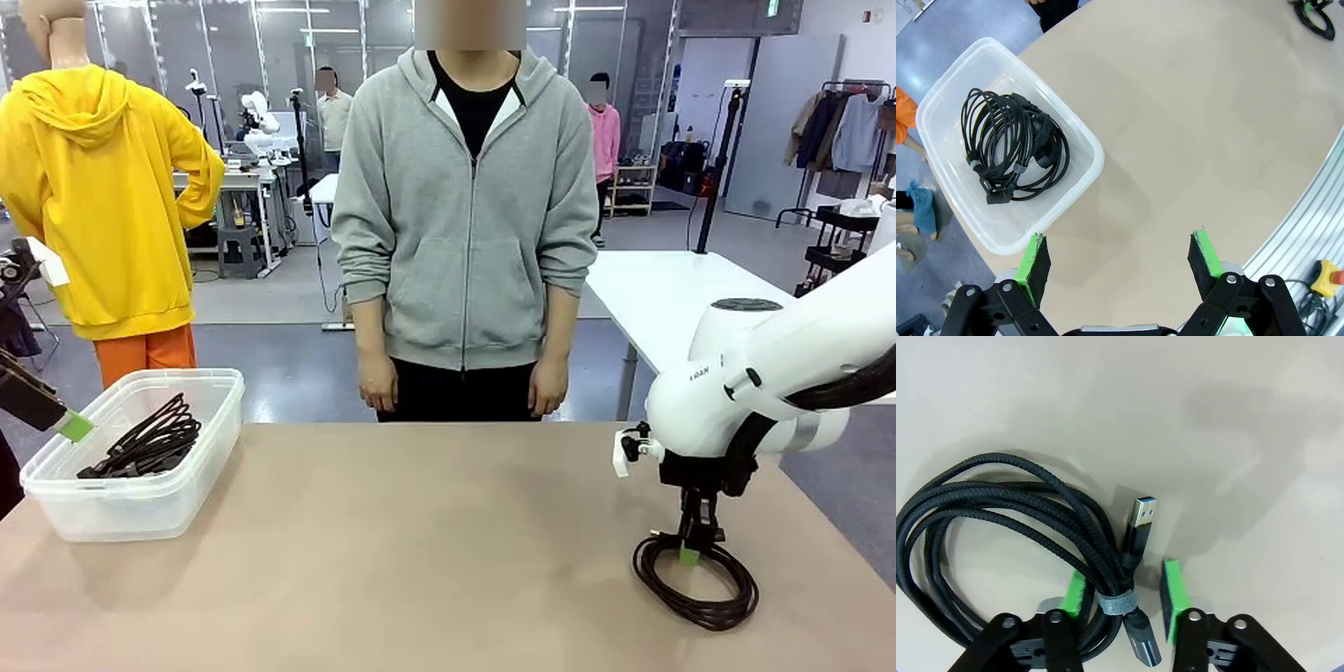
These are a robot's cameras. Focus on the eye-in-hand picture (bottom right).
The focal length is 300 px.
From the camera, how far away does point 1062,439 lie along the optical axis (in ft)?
0.396

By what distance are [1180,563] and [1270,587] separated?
2.54 inches

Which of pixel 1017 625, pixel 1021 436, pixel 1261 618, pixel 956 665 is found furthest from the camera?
pixel 1261 618

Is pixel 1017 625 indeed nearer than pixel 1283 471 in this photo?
Yes

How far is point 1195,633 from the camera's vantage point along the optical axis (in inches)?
3.65

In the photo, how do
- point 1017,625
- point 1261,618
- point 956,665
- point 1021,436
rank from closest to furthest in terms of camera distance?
point 956,665 < point 1017,625 < point 1021,436 < point 1261,618

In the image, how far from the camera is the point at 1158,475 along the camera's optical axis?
128mm

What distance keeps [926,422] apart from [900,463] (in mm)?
30

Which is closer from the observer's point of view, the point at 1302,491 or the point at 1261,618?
the point at 1302,491

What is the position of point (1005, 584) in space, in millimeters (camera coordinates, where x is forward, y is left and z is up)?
(152, 64, -45)

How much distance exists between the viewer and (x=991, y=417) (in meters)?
0.116

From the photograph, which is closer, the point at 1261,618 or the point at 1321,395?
the point at 1321,395

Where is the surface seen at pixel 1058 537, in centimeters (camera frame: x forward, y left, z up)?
(13.9, 2.9, -1.6)

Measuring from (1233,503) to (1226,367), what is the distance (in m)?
0.063

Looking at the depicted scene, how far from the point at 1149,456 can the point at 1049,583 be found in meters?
0.085

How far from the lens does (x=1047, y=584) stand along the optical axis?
0.152m

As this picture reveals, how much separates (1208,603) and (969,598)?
14.4 centimetres

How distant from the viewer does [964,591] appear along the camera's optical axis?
6.11 inches

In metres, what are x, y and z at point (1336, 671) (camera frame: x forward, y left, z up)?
(0.220, -0.238, -0.181)

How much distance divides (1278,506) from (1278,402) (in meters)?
0.052

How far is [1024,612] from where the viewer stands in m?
0.161

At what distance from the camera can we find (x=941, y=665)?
0.192m

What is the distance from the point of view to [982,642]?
0.282 ft
